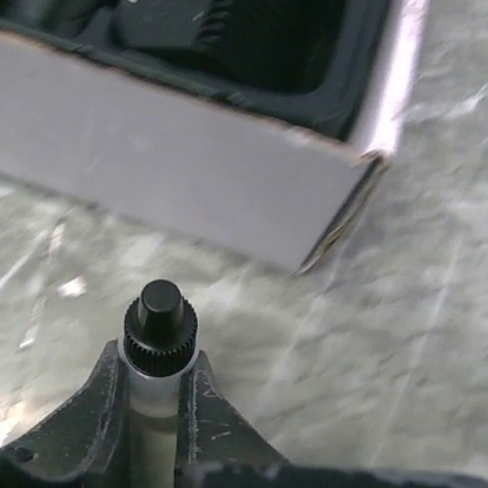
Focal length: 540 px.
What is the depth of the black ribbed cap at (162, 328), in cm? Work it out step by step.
True span ≈ 1.5 cm
Endpoints: (124, 326), (196, 330)
Span in the image = √((196 - 124)² + (330 - 326)²) = 72 px
Depth = focal length · true span / span in the image = 540 · 1.5 / 72 = 11.2 cm
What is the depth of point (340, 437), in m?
0.152
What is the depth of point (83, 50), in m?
0.126
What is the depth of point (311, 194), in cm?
13.4
